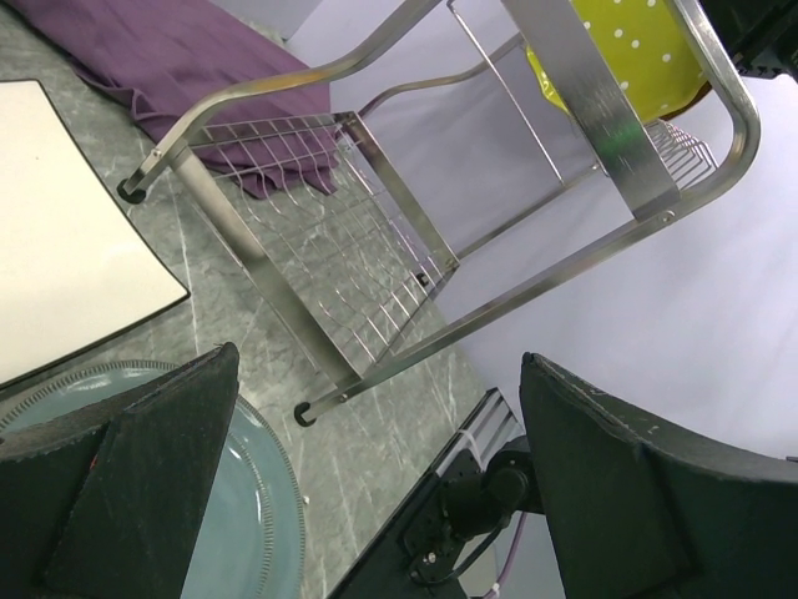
The TCP must translate sideways to align with the teal plate seen at 251,542, by 3.9 inches to the left.
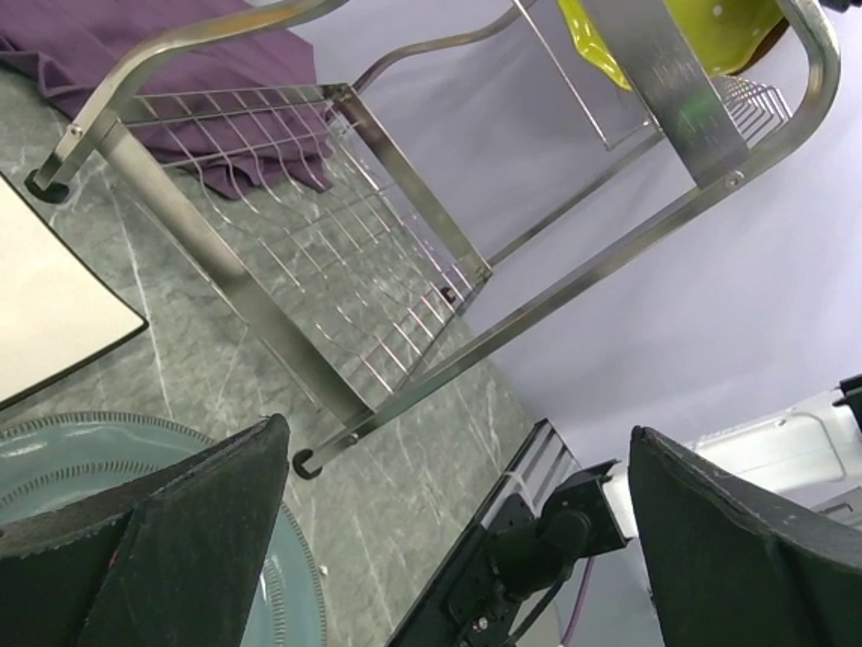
The TCP must translate sideways to align with the teal plate seen at 62,459, by 8.1 inches to the left.
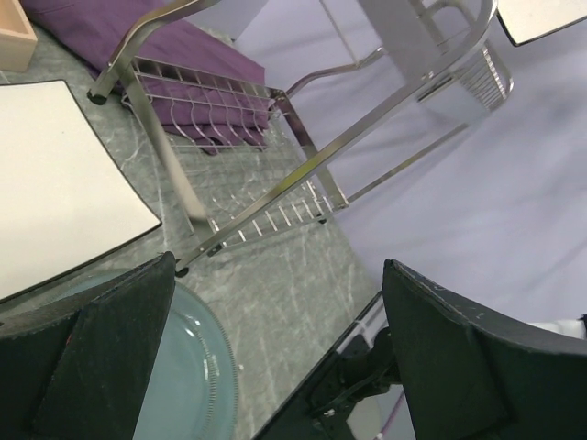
The TCP must translate sideways to align with the teal plate seen at 190,403, by 3.9 inches to the left.
